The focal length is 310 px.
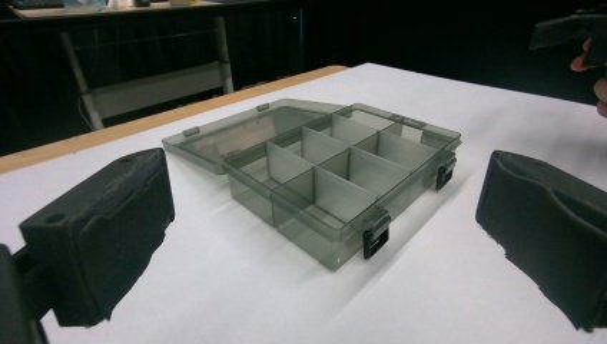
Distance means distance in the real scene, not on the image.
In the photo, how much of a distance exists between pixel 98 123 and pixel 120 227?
1.743 m

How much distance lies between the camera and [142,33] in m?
1.603

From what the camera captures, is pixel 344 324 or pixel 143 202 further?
pixel 344 324

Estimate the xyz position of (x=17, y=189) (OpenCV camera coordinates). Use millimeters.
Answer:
(-280, 17, 302)

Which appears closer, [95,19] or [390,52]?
[95,19]

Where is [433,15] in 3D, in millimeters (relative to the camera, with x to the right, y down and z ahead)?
(438, -532, 1044)

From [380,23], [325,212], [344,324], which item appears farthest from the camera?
[380,23]

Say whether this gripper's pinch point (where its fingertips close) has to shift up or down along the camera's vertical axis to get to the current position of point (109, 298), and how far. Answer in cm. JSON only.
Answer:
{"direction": "down", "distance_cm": 2.3}

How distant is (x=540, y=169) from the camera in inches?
2.69

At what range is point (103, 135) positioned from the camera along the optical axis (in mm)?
432

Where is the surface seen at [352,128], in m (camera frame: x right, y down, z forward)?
(0.054, -0.048, 0.339)

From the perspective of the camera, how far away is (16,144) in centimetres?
116.9

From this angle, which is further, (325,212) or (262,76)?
(262,76)

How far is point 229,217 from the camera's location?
26.7cm

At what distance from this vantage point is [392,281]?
0.209 meters

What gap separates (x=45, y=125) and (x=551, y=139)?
5.570 feet

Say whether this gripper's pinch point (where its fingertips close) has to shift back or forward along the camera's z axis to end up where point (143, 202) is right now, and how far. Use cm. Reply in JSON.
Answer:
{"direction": "back", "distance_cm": 4.1}

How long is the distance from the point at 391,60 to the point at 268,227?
1.162 metres

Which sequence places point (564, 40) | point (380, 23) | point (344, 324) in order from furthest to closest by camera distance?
point (380, 23) > point (564, 40) > point (344, 324)

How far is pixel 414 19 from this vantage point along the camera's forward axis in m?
1.102

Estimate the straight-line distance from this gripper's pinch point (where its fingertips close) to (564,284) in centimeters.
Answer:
6.9

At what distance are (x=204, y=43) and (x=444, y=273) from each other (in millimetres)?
1968

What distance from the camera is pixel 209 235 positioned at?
0.812 ft

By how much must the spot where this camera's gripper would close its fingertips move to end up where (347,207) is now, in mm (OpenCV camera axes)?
(25, 26, 137)

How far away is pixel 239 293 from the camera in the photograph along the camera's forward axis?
20.2 centimetres

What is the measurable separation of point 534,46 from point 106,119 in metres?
1.765

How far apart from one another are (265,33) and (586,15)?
2.488 m
